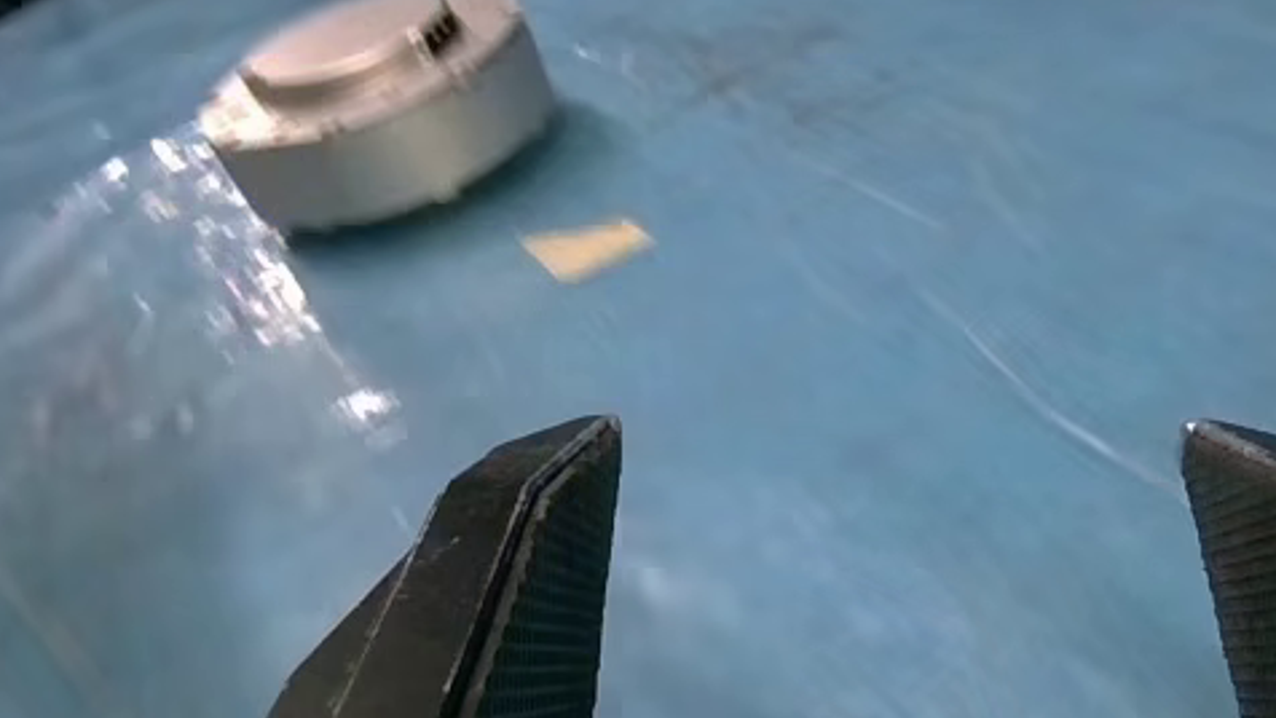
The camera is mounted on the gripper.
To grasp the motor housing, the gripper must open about 95 millimetres.
